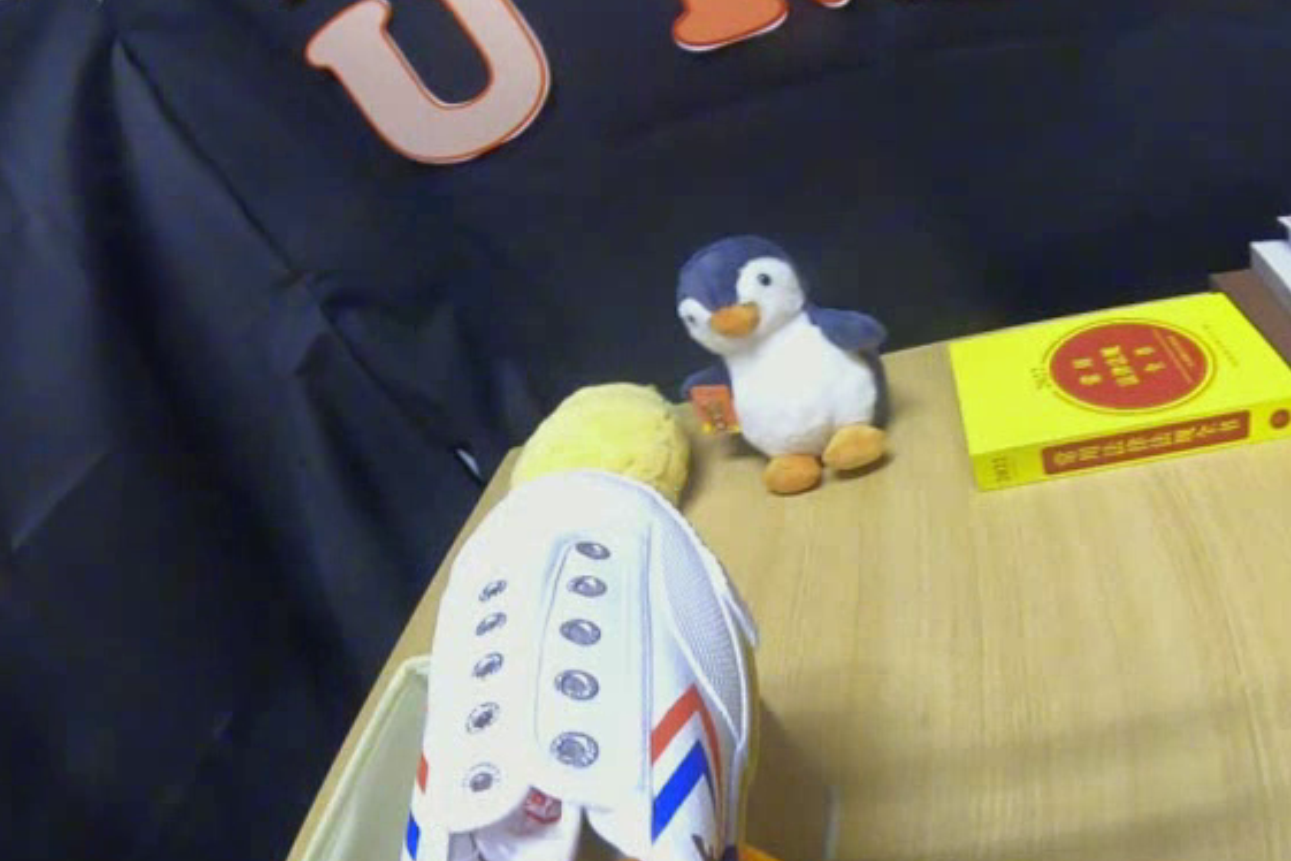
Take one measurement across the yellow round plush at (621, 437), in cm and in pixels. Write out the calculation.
Actual span ≈ 13.0 cm
Opposite edges: (536, 430), (690, 444)
Apparent span = √((690 - 536)² + (444 - 430)²) = 155 px
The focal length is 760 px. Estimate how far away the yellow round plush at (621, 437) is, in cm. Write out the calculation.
Depth = focal length × actual span / apparent span = 760 × 13.0 / 155 = 63.7 cm
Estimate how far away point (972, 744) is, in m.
0.376
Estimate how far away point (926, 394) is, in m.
0.616
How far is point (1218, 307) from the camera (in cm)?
50.4
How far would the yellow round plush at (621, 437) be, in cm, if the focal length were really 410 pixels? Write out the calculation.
Depth = focal length × actual span / apparent span = 410 × 13.0 / 155 = 34.4 cm
